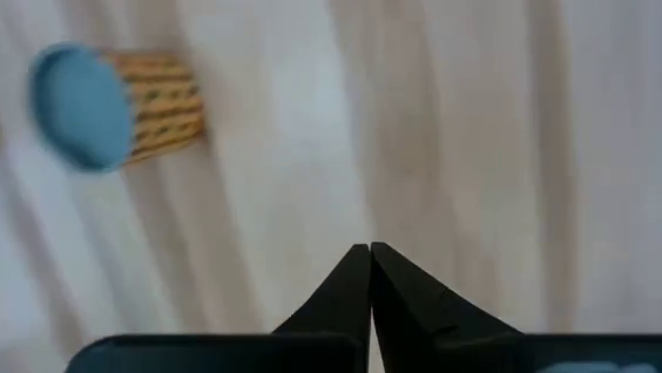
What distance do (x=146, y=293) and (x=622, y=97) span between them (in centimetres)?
32.4

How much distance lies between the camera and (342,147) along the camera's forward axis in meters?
0.218

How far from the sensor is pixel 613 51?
17.1cm

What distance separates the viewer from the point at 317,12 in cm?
20.2

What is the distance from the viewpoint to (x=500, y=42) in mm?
183

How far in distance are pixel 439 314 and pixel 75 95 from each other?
0.679ft

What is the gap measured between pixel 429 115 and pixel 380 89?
0.029m

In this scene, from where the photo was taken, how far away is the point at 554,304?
0.208 m

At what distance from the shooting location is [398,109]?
204 millimetres

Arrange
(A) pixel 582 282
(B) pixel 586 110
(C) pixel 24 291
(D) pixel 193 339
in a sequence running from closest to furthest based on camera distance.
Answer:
1. (D) pixel 193 339
2. (B) pixel 586 110
3. (A) pixel 582 282
4. (C) pixel 24 291

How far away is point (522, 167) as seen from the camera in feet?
0.638

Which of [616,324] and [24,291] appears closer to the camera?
[616,324]

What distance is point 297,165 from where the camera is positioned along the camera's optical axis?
0.228 meters

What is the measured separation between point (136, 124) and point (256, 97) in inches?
2.65

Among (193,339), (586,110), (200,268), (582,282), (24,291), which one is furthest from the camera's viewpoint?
(24,291)

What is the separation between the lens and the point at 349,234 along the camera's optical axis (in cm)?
23.1

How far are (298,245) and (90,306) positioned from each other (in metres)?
0.199

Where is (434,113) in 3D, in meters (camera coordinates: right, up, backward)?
(0.054, 0.038, -0.199)

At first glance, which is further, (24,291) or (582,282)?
(24,291)

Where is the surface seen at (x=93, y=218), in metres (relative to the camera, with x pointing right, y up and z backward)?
(-0.178, -0.024, -0.283)

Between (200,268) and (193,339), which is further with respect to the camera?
(200,268)

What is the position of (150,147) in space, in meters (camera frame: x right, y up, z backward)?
(-0.096, 0.021, -0.202)

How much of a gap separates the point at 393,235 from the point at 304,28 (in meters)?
0.126
